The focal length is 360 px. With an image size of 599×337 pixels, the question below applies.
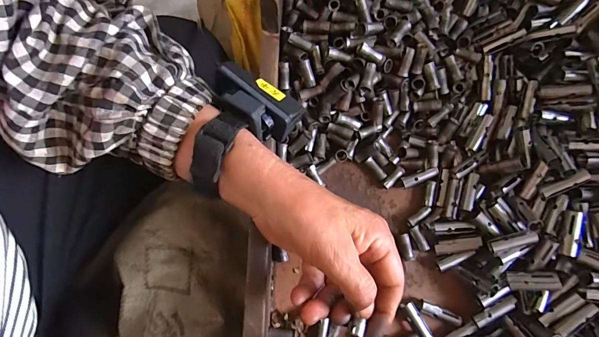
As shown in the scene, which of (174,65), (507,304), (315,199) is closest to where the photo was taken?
(315,199)

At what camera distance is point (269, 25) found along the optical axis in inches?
12.49

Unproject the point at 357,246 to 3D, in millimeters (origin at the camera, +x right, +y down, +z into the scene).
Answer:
(39, 52, 240)

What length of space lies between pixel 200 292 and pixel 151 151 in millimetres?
146

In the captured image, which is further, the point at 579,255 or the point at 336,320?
the point at 579,255

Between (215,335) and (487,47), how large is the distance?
0.370 m

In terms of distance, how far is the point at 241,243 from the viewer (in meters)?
0.346

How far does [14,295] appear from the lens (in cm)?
28.6

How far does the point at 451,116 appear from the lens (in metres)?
0.344

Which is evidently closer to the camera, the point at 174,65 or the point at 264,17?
the point at 174,65

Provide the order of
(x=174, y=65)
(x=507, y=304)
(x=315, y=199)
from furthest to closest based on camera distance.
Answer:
(x=507, y=304) > (x=174, y=65) > (x=315, y=199)

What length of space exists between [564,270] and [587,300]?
0.026m

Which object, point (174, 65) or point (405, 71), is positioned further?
point (405, 71)

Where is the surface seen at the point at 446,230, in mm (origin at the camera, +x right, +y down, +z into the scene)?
(133, 56, 325)

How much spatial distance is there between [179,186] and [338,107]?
17.1 centimetres

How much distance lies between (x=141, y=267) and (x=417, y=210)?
26.4cm

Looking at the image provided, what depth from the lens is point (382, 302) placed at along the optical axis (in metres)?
0.246

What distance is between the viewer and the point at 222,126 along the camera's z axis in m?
0.247

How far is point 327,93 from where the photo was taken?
0.329 m

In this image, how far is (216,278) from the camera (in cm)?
33.9

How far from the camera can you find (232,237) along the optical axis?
34.7 centimetres

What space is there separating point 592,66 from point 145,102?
360 millimetres

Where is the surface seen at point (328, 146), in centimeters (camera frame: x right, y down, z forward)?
(2.8, -2.1, 35.0)
